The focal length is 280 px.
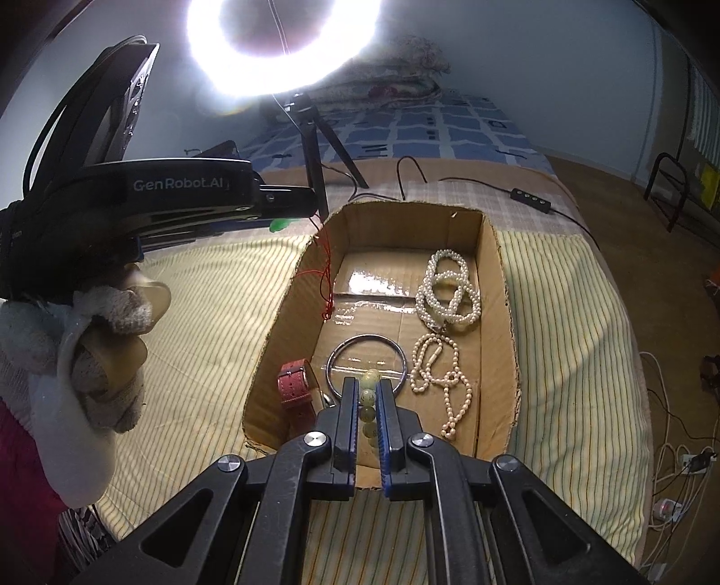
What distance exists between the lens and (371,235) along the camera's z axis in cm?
31.9

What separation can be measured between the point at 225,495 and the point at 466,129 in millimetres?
916

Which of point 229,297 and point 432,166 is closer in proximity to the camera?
point 229,297

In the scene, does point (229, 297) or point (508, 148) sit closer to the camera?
point (229, 297)

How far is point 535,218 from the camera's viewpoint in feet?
1.107

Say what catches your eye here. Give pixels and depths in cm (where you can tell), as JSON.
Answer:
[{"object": "pearl necklaces", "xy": [448, 293]}, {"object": "open cardboard box", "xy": [493, 279], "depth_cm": 22.8}, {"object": "metal bangle", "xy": [367, 360]}]

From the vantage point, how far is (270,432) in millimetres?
189

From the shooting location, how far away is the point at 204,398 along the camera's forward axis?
0.812 ft

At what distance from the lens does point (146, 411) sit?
24.6cm

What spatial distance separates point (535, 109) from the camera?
1.006 metres

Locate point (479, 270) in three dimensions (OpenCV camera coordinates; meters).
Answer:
(0.124, -0.045, 0.274)

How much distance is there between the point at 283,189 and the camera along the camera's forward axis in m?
0.132

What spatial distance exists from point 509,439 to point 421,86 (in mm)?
1137

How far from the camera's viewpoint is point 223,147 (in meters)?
0.340

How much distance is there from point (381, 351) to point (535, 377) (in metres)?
0.144

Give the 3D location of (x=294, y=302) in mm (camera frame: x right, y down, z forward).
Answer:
(-59, -9, 237)

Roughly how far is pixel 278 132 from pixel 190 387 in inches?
39.93

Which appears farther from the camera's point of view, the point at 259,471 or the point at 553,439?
the point at 553,439
